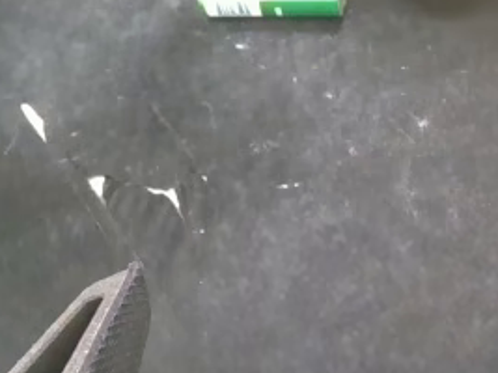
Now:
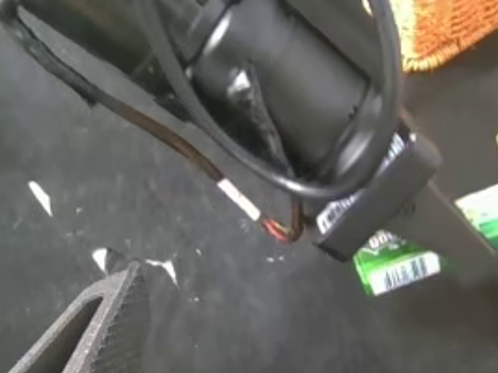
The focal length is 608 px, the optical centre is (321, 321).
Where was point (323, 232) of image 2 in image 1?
moved
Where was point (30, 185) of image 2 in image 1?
[23, 108]
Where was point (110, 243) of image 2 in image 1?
[109, 170]
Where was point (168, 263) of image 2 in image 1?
[171, 192]
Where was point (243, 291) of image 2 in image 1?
[253, 222]
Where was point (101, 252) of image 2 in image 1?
[99, 180]
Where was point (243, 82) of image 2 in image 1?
out of view
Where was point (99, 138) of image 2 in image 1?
[97, 54]
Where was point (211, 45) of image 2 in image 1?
out of view
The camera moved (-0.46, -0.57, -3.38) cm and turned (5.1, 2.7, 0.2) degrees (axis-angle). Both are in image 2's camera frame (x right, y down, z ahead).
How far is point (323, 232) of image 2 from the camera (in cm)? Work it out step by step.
Same point in image 1: it moved, so can't triangulate
Depth ~ 21.5 cm
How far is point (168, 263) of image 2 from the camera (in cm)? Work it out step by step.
Same point in image 1: (171, 192)
Lens distortion: small
With the camera's turn undone = (171, 192) rotated by (-5.1, -2.7, -0.2) degrees = (142, 247)
Shift in x = 142 - 168 = -26 px
Pixels from centre = 142 - 321 = -179 px
Depth = (focal length * move right - pixels from centre * move ahead) / shift = (608 * (-0.46) - (-179) * (-3.38)) / (-26) = (-279.68 - 605.02) / (-26) = -884.7 / (-26) = 34.0 cm
